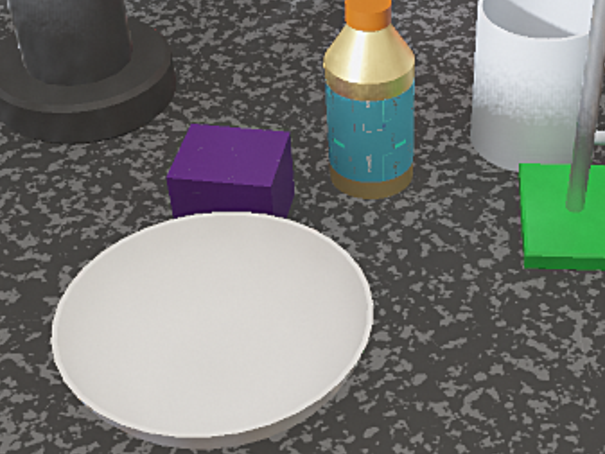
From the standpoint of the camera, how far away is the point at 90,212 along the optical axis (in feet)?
2.591

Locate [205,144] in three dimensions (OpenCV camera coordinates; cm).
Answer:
(-6.4, -5.5, 75.4)

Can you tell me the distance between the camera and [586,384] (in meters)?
0.641

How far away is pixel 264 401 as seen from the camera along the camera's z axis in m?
0.642

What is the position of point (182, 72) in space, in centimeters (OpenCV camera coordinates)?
(-9.7, -12.5, 92.2)

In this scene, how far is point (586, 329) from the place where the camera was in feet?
2.216

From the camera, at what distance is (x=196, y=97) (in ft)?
2.931

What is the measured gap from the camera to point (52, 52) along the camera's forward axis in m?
0.833

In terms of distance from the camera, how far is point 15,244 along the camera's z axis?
767 millimetres

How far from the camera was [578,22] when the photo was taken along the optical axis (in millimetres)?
796
